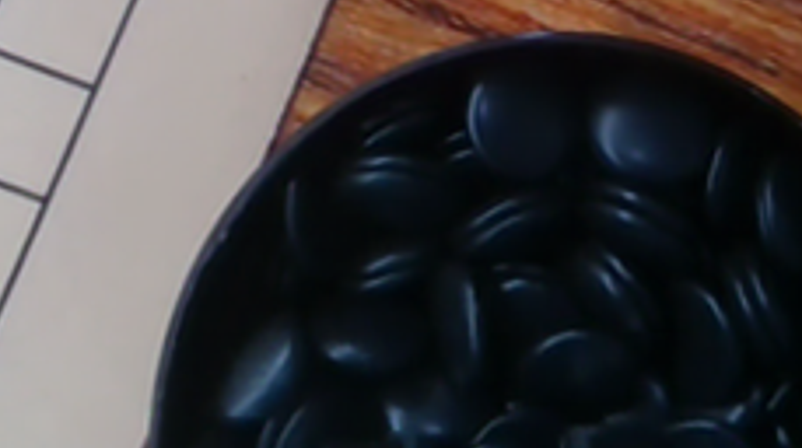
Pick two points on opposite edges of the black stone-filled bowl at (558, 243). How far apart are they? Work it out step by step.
True size: about 6.7 cm
Edge pixels: (558, 444), (575, 35)
Size in pixels = sqrt((575 - 558)^2 + (444 - 35)^2) = 409 px
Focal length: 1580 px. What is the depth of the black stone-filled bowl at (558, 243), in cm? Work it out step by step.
Depth = focal length * true size / size in pixels = 1580 * 6.7 / 409 = 25.9 cm
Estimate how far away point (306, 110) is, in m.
0.30
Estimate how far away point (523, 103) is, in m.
0.26
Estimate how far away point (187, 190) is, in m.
0.30
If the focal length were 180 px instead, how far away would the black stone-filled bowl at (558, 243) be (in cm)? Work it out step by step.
Depth = focal length * true size / size in pixels = 180 * 6.7 / 409 = 2.9 cm
